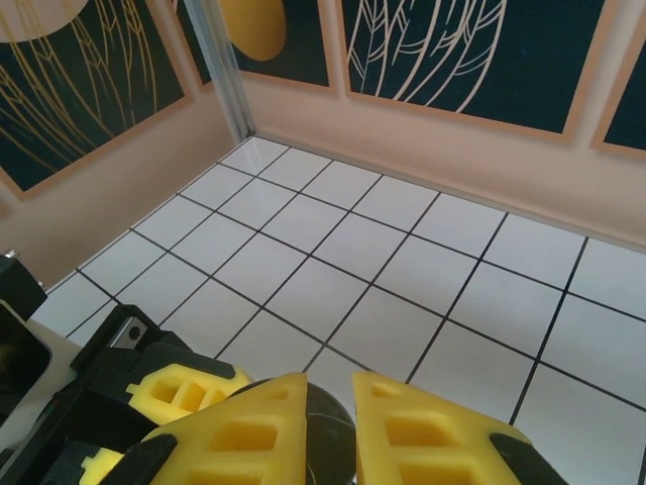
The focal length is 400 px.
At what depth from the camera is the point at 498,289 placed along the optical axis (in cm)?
47.1

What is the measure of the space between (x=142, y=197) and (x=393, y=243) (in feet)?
1.54

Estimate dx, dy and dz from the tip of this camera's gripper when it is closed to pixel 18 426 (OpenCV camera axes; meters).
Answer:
(-0.108, 0.028, 0.045)

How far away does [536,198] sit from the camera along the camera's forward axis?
0.55 metres

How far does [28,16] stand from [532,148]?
2.204 ft

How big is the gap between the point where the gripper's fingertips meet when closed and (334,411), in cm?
0.7

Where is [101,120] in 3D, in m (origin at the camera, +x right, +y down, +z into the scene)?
(-0.351, -0.200, 0.627)

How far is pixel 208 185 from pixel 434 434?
2.261 feet

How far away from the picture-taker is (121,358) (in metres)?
0.16

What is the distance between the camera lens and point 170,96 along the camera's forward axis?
70.5 centimetres

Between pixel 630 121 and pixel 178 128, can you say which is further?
pixel 178 128

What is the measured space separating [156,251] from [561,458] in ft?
1.84

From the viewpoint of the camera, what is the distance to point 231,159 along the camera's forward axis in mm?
756

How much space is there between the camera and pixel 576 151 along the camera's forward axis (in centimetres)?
47.6

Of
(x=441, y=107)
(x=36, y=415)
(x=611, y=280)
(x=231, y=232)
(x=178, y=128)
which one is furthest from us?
(x=178, y=128)

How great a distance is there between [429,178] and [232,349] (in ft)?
1.31

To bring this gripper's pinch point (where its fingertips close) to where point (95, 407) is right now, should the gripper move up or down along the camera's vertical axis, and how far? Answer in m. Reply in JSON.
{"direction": "down", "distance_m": 0.027}

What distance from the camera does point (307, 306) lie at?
0.50 metres

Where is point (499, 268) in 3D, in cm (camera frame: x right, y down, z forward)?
(21.8, 2.7, 49.1)

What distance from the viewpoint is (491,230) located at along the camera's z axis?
0.53 meters

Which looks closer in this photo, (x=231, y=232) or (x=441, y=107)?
(x=441, y=107)

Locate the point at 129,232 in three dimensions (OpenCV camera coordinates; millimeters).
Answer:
(-316, -23, 649)

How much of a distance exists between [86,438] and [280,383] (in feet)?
0.36

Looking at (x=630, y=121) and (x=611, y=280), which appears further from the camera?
(x=611, y=280)

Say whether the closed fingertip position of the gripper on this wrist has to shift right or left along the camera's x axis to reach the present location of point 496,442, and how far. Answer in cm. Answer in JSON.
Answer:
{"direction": "right", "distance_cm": 2.4}

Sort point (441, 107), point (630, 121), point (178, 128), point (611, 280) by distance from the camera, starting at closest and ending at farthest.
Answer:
point (630, 121) → point (611, 280) → point (441, 107) → point (178, 128)

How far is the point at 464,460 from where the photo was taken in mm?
57
